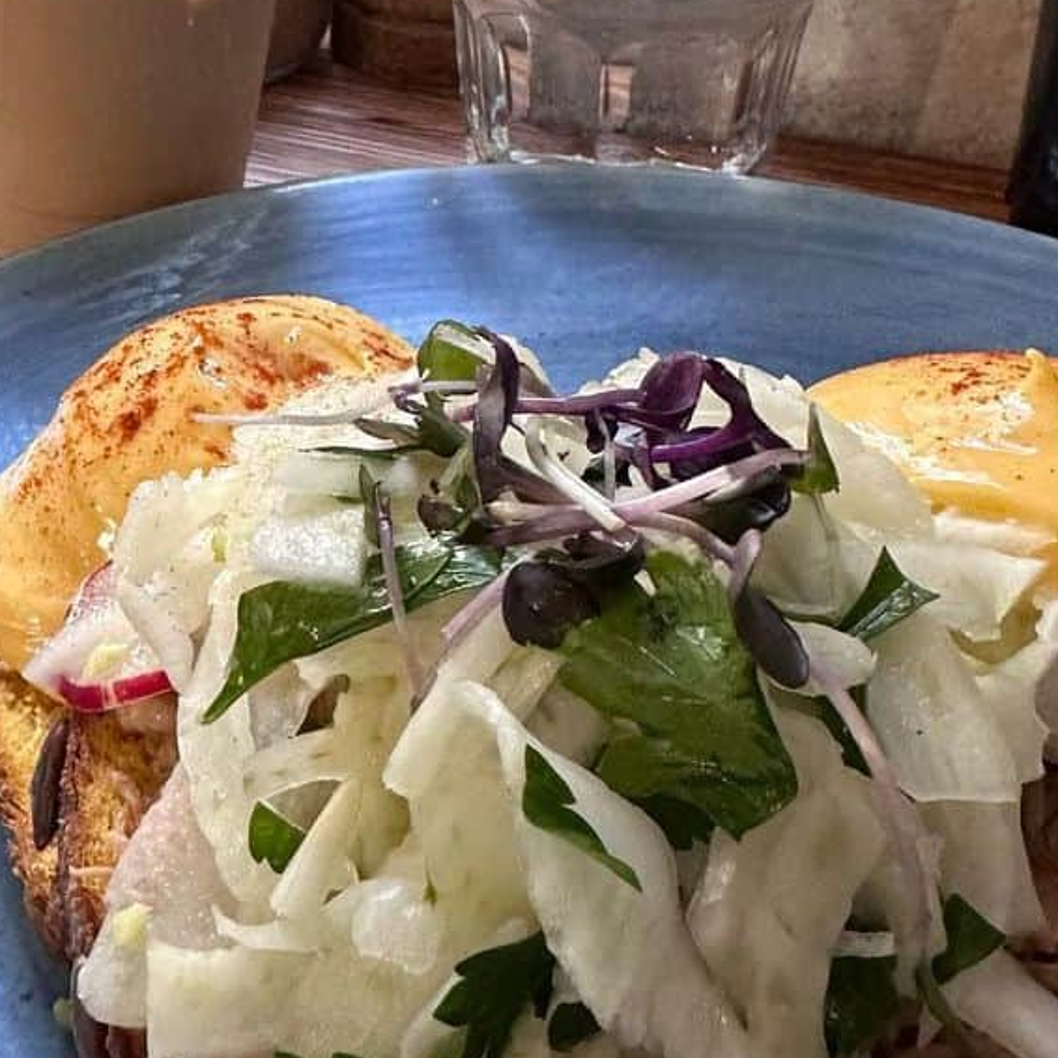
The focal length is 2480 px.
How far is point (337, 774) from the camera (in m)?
0.303
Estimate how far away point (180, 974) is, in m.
0.294
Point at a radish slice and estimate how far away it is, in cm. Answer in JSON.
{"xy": [96, 647], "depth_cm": 33.9}
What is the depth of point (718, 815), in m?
0.289
